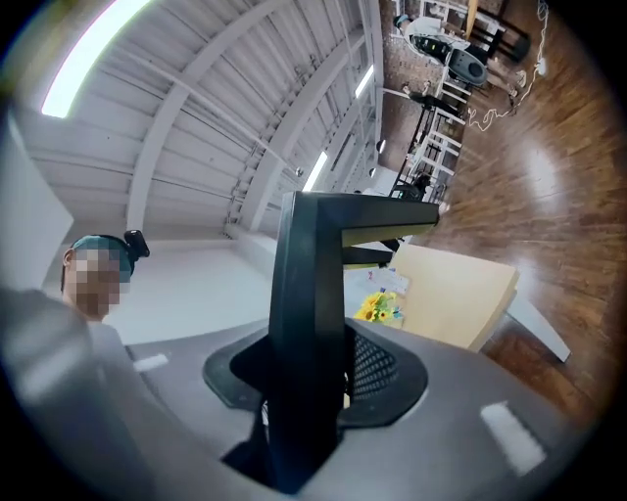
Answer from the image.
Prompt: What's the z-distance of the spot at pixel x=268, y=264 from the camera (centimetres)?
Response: 181.0 centimetres

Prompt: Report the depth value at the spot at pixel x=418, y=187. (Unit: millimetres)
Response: 2395 millimetres

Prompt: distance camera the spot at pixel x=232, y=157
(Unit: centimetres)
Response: 163.2 centimetres

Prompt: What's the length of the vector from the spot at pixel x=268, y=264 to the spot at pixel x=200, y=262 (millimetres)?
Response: 794 millimetres

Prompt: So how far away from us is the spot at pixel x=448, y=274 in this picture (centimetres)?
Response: 35.8 centimetres

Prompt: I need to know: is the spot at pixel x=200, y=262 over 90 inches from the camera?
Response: No

